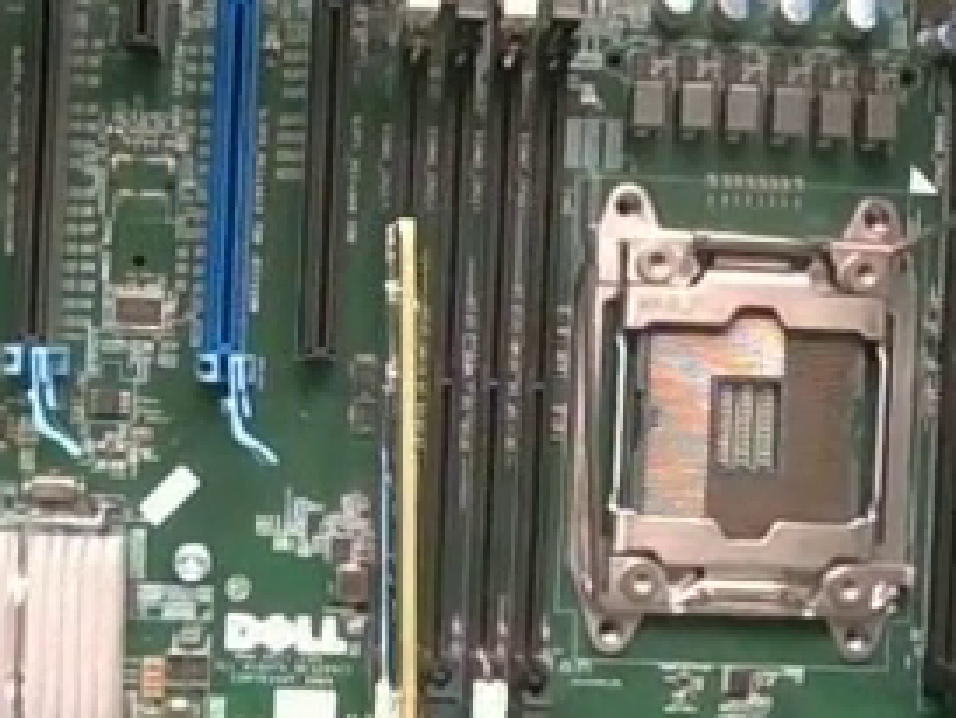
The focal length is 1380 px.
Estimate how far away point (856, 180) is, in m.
0.31
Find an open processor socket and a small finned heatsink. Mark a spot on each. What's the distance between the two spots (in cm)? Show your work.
Open processor socket: pixel (747, 411), depth ≈ 30.8 cm
Small finned heatsink: pixel (15, 625), depth ≈ 29.7 cm
Offset across the image ≈ 16.7 cm
Depth offset = 30.8 - 29.7 = 1.1 cm
Straight-line distance = sqrt(offset across the image^2 + depth offset^2) = sqrt(16.7^2 + 1.1^2) = 16.7 cm
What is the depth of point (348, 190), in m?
0.31
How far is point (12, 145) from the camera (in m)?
0.30
